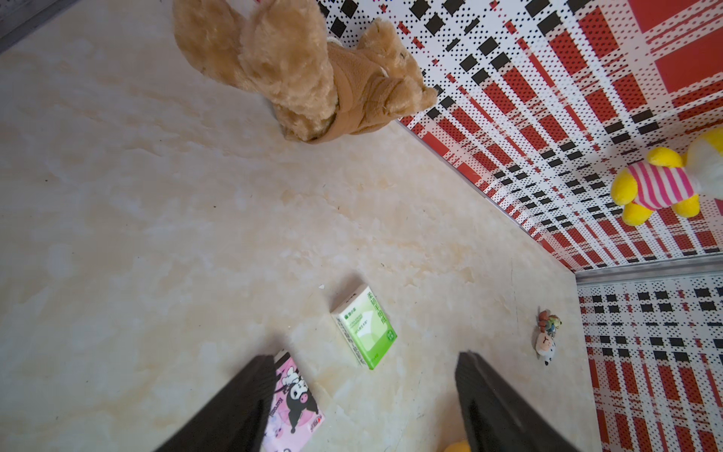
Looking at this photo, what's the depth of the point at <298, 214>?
The camera is separated from the point at <298, 214> by 31.5cm.
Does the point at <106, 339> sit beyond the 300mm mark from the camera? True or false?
False.
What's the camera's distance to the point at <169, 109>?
The point at <169, 109> is at a depth of 26.4cm.
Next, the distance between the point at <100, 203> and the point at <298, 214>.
The point at <100, 203> and the point at <298, 214> are 17.4cm apart.
